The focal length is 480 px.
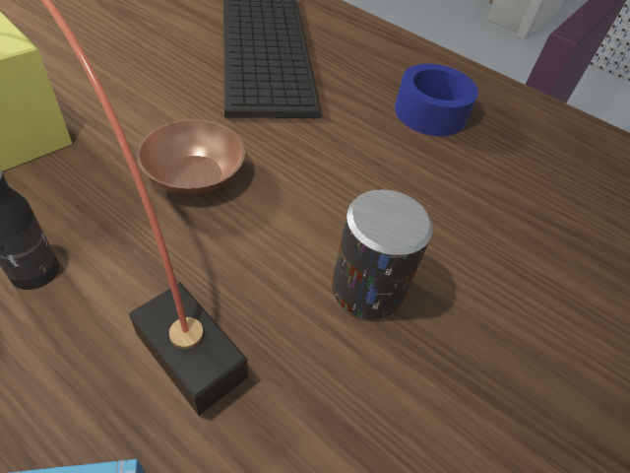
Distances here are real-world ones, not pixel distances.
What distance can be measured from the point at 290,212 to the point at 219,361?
0.703ft

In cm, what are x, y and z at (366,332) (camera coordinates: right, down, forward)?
(4.9, 9.2, 45.7)

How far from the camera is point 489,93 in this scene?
2.471 feet

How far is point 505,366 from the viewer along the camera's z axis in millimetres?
449

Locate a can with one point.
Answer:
(379, 252)

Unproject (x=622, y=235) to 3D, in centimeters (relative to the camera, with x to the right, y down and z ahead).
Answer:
(37.1, -0.2, 57.8)

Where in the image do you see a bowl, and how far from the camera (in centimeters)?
(191,156), 58.4 centimeters

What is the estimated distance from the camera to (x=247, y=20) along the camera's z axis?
790 mm

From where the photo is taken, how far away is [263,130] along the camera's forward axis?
636 millimetres

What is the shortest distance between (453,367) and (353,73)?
0.49m

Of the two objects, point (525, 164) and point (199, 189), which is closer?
point (199, 189)

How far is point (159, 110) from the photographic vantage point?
2.103 feet

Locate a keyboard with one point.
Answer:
(267, 61)

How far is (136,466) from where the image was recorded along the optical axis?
1.075ft

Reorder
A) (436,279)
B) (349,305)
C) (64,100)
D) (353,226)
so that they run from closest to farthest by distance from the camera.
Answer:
(353,226) < (349,305) < (436,279) < (64,100)

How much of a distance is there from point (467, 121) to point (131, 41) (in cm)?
52.5

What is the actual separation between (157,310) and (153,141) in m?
0.24

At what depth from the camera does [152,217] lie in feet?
1.10

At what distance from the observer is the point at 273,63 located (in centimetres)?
71.3

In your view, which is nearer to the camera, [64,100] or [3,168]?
[3,168]
